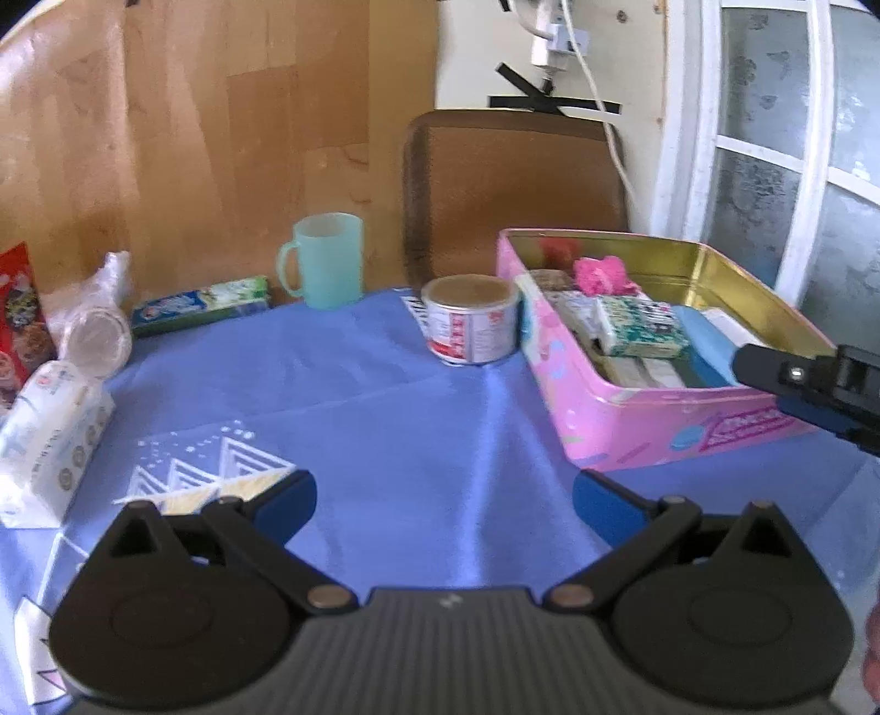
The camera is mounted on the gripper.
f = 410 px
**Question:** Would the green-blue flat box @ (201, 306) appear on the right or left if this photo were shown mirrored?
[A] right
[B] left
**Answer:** [A]

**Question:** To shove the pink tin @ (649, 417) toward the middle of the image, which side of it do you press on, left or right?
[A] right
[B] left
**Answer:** [A]

